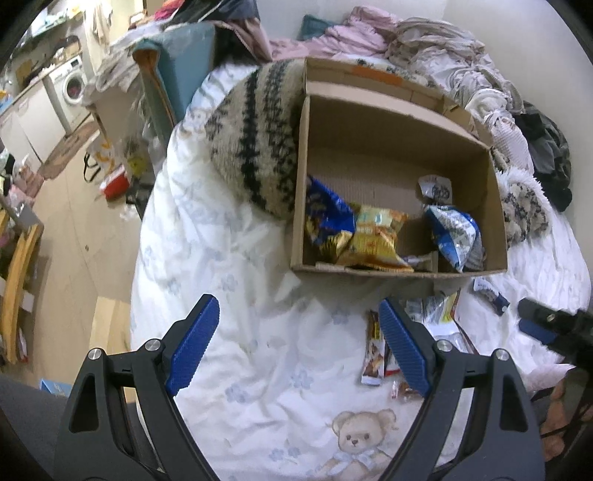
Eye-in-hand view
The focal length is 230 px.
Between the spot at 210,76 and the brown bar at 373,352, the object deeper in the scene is the spot at 210,76.
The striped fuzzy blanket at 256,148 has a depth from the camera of 27 centimetres.
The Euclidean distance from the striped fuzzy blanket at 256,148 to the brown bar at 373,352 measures 28 centimetres.
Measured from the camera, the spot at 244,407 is 18 centimetres away.
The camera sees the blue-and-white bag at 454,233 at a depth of 24 centimetres.
